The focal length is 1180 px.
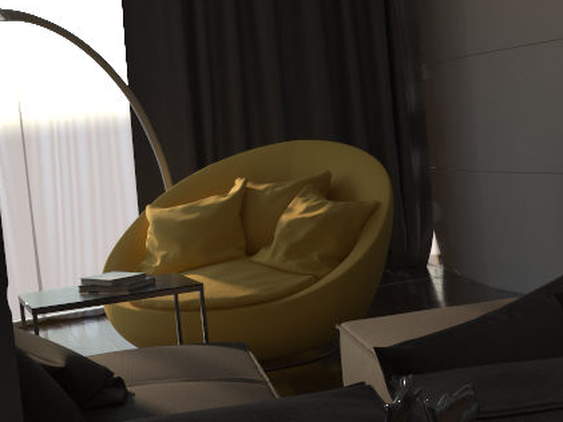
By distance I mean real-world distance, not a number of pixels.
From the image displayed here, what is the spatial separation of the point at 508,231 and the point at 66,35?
8.82 feet

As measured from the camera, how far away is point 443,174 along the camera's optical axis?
7.73 meters

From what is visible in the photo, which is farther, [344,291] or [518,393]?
[344,291]

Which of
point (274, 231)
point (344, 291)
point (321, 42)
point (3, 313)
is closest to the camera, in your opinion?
point (3, 313)

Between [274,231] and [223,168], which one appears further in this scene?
[223,168]

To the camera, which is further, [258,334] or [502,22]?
[502,22]

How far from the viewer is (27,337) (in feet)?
9.96

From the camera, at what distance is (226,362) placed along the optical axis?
357 cm

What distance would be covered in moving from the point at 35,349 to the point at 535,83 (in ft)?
13.0

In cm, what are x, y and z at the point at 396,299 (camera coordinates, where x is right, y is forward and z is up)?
(68, 692, -52)

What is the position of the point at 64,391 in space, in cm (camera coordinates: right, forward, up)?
(-48, 270, -40)

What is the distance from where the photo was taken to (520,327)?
207 centimetres

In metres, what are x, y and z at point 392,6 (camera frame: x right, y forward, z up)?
(0.74, 7.79, 1.37)

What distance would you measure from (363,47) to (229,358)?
4523 millimetres

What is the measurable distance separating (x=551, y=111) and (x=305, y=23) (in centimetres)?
206

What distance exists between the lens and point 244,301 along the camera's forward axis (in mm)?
5155

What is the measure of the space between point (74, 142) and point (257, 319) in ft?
9.01

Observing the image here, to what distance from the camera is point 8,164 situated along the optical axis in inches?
285

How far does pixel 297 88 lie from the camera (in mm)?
7688

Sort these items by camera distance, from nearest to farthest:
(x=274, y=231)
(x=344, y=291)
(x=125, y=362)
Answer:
(x=125, y=362) → (x=344, y=291) → (x=274, y=231)

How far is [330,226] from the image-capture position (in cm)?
539

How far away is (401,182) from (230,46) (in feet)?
5.02

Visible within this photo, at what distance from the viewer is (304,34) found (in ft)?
24.9
